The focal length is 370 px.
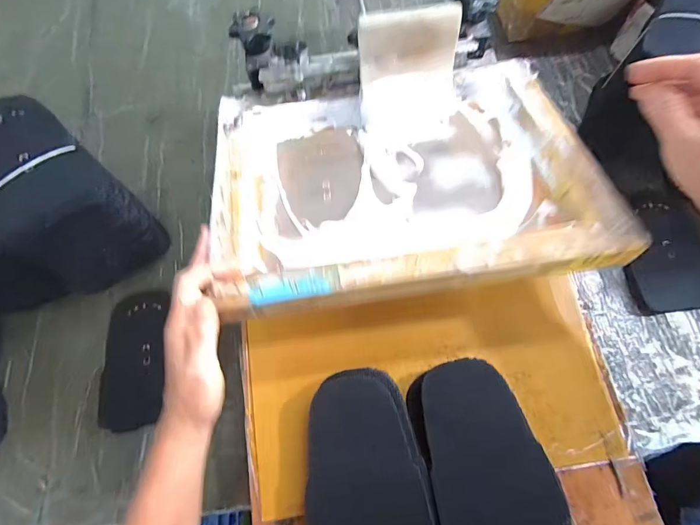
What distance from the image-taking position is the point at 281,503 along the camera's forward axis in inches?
13.56

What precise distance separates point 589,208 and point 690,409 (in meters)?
0.26

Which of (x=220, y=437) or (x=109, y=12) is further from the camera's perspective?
(x=109, y=12)

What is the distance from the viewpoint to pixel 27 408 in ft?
1.35

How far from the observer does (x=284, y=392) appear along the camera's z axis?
37.3 cm

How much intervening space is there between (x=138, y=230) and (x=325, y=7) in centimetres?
46.9

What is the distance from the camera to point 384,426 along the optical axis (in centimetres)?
34.1

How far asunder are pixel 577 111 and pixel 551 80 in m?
0.06

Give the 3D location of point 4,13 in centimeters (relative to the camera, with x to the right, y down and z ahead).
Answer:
(-56.2, -40.5, 57.3)

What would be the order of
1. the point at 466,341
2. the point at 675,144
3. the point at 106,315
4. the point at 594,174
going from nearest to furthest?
the point at 675,144
the point at 594,174
the point at 466,341
the point at 106,315

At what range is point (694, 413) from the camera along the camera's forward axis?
39.2cm

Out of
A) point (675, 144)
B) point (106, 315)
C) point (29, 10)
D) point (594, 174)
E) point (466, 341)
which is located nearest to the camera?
point (675, 144)

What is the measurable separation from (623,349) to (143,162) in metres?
0.65

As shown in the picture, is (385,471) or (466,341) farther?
(466,341)

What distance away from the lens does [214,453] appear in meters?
0.39

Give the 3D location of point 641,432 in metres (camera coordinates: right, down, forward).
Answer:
(0.304, 0.177, 0.394)

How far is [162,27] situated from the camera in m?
0.58

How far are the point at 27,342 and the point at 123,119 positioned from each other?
32.4 cm

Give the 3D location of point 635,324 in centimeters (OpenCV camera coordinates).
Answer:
(32.3, 7.0, 42.3)

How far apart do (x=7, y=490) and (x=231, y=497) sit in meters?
0.24

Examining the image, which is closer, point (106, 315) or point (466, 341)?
point (466, 341)

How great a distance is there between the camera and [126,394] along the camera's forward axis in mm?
412

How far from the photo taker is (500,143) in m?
0.40
